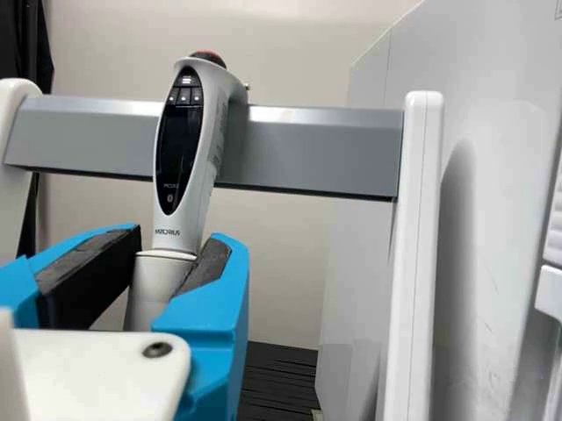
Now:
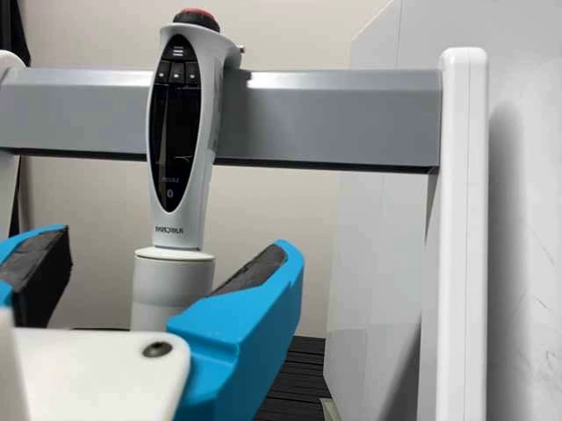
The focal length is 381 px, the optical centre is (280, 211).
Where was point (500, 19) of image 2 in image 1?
[464, 63]
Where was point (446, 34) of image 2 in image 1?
[423, 71]
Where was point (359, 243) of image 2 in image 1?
[349, 260]
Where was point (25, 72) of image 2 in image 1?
[42, 99]
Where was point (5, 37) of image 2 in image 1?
[32, 50]
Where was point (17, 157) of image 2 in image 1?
[29, 173]
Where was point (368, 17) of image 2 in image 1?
[377, 38]
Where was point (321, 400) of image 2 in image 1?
[313, 411]
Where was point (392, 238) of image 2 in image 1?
[374, 257]
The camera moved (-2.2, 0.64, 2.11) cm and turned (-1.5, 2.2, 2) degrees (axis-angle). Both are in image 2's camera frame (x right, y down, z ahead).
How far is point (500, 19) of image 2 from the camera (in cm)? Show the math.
In image 1: (464, 63)
Lens distortion: small
Corrected for the turn = (464, 63) rotated by (1.5, -2.2, -2) degrees = (443, 48)
Parallax in x = 443 − 500 = -57 px
Pixels from centre = 443 − 280 = 163 px
Depth = (focal length × move right − pixels from centre × move ahead) ÷ parallax = (381 × (-2.2) − 163 × 2.11) ÷ (-57) = (-838.2 − 343.93) ÷ (-57) = -1182.13 ÷ (-57) = 20.7 cm
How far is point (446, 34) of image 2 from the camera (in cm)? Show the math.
In image 1: (423, 71)
Lens distortion: small
Corrected for the turn = (423, 71) rotated by (1.5, -2.2, -2) degrees = (403, 57)
Parallax in x = 403 − 446 = -43 px
Pixels from centre = 403 − 280 = 123 px
Depth = (focal length × move right − pixels from centre × move ahead) ÷ parallax = (381 × (-2.2) − 123 × 2.11) ÷ (-43) = (-838.2 − 259.53) ÷ (-43) = -1097.73 ÷ (-43) = 25.5 cm
